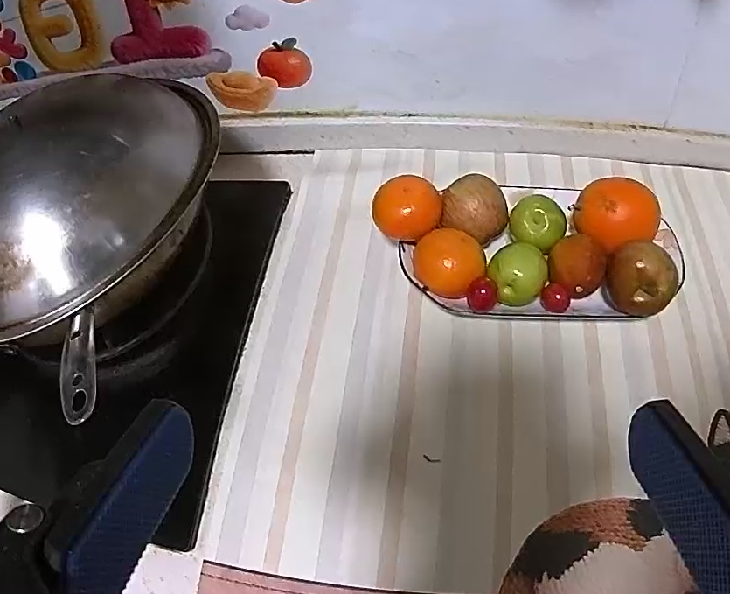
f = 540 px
Checking: how far is the lidded wok at (73,214) from my camera right now? Round it. Answer: approximately 34 cm
need distance the spot at pixel (499,450) to the lidded wok at (73,214)
Round it. Answer: approximately 36 cm
Guess how far the largest at (616,210) is from the lens. Round it. Answer: approximately 43 cm
How far is the largest at (616,210) located from the spot at pixel (310,219)? Round it. Answer: approximately 31 cm
Guess how far the spot at pixel (485,499) is from the lens. Round it. Answer: approximately 37 cm
